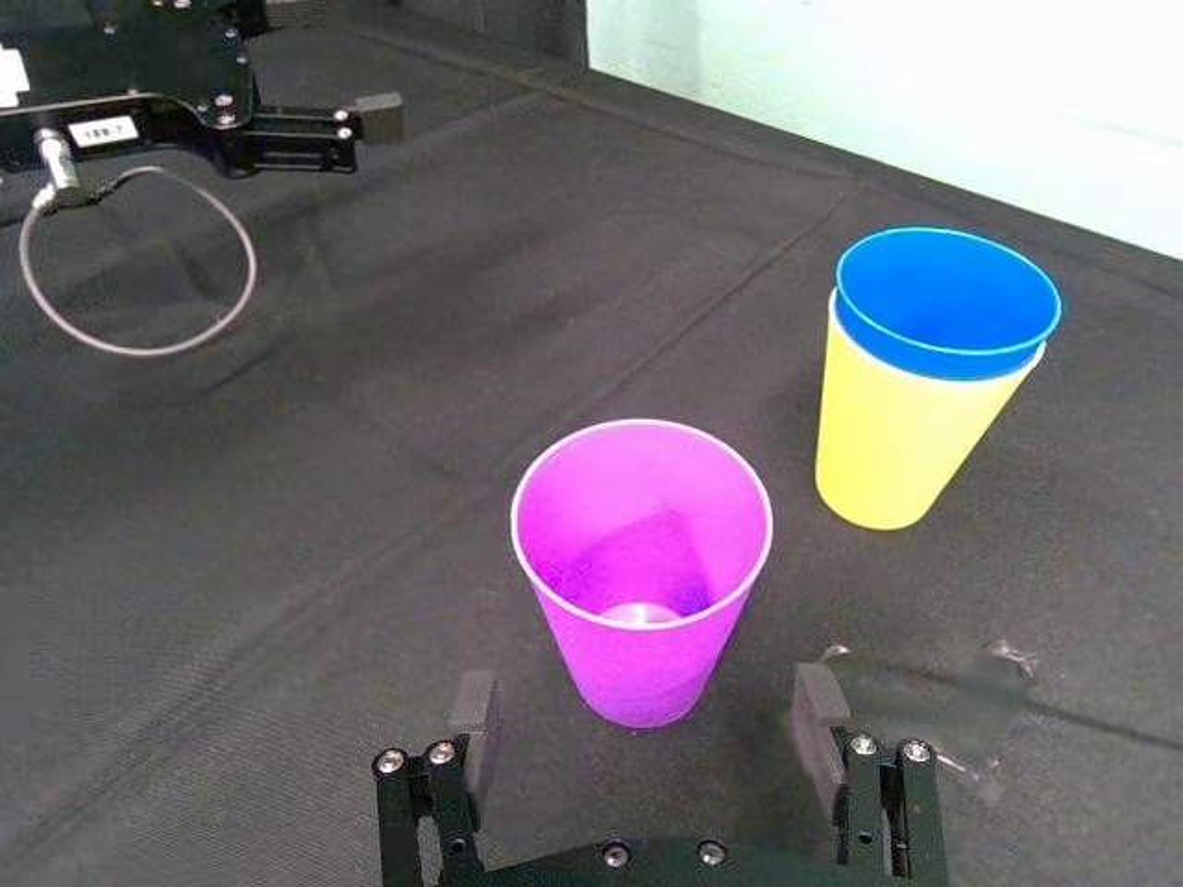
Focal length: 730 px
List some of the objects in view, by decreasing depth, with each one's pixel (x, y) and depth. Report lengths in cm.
1. blue cup: [925, 302], 24.9 cm
2. purple cup: [642, 546], 23.4 cm
3. yellow cup: [891, 438], 23.0 cm

